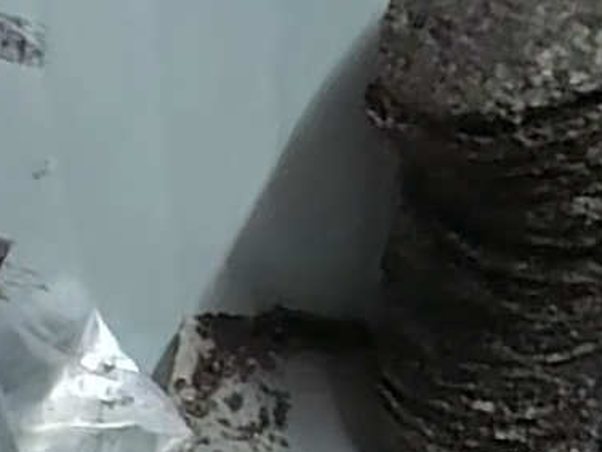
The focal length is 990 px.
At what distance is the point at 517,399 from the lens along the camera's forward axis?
80.9 centimetres

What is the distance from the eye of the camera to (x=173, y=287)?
1.096m

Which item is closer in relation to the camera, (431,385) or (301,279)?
(431,385)

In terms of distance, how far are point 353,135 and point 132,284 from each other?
14.18 inches

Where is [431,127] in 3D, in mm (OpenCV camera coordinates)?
(85, -64, 655)

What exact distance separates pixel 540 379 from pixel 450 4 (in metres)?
0.302

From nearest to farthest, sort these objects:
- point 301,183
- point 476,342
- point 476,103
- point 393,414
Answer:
point 476,103
point 476,342
point 393,414
point 301,183

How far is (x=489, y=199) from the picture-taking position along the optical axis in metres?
0.689

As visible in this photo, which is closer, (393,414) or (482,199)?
(482,199)

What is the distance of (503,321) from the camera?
76.9 centimetres

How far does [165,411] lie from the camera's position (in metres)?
0.928

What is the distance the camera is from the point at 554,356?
30.68 inches

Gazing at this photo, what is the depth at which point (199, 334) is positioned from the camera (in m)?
1.056

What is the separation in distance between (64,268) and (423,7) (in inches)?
19.75

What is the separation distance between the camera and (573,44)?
25.02 inches

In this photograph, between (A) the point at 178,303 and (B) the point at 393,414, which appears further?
(A) the point at 178,303

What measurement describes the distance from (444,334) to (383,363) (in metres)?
0.080

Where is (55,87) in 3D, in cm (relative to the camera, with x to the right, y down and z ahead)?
(-22.7, -12.8, 91.5)

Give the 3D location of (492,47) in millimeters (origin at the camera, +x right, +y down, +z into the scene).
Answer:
(124, -116, 653)

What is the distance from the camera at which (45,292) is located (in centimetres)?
105.6

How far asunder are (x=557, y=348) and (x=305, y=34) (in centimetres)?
58.0

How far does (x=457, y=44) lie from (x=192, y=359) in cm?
49.0

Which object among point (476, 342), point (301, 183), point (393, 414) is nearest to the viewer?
point (476, 342)
